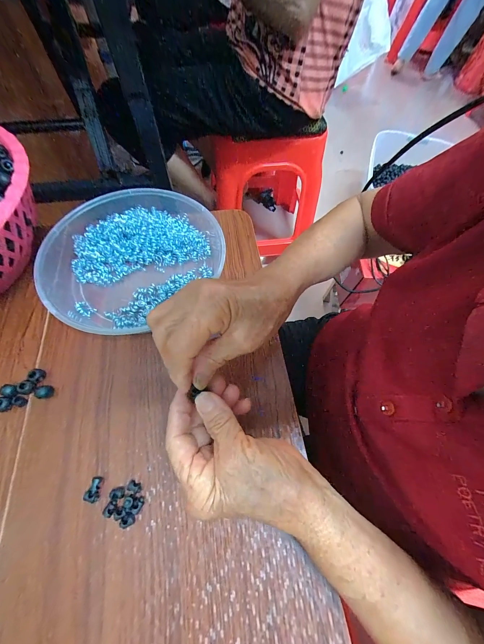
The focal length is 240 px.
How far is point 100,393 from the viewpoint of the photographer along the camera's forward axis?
276 mm

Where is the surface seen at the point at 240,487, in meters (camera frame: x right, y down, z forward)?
(-0.001, 0.105, 0.153)

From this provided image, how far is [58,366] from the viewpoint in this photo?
0.934 feet

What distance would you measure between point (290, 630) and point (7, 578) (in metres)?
0.242

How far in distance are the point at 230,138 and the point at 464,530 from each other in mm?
767

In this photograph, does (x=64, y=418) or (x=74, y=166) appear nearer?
(x=64, y=418)

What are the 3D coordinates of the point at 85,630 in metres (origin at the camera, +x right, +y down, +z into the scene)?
(-0.125, 0.247, 0.193)

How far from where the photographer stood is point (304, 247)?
24.0 centimetres

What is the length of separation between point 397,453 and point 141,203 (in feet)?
1.429

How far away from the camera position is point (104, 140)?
436mm

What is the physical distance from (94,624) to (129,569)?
0.125ft

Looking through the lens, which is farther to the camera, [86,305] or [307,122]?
[307,122]

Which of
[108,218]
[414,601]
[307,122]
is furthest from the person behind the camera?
[307,122]

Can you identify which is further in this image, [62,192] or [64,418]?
[62,192]

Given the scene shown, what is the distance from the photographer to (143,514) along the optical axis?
22.6 centimetres

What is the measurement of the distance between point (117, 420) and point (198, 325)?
18.5 centimetres

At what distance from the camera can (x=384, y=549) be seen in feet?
0.581

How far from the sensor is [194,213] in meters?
0.352

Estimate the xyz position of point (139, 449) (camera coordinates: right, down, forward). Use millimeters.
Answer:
(-107, 134, 253)

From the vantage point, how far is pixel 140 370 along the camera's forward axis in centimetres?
28.0

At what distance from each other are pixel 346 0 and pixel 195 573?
0.911 meters

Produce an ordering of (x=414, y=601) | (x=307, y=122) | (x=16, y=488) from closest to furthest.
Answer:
1. (x=414, y=601)
2. (x=16, y=488)
3. (x=307, y=122)

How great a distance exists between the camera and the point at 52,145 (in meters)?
0.436
